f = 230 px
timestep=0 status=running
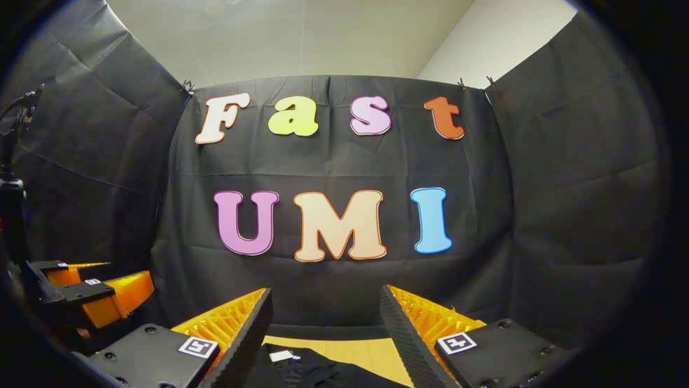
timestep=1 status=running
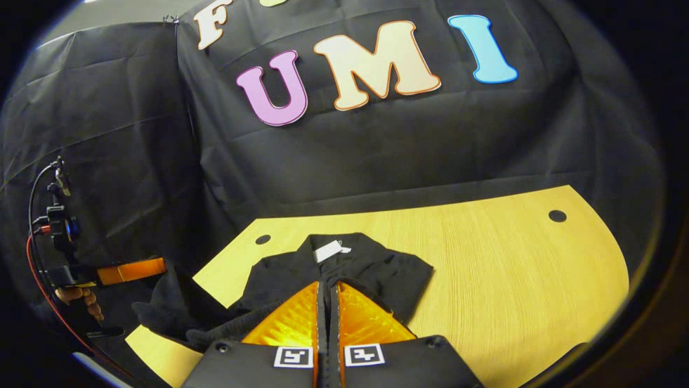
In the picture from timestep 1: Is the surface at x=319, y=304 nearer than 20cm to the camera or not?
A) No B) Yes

B

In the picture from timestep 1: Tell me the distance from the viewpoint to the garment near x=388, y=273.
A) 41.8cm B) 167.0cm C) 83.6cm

A

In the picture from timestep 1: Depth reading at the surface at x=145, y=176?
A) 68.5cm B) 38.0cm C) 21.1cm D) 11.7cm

A

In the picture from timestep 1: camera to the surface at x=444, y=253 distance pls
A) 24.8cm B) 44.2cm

B

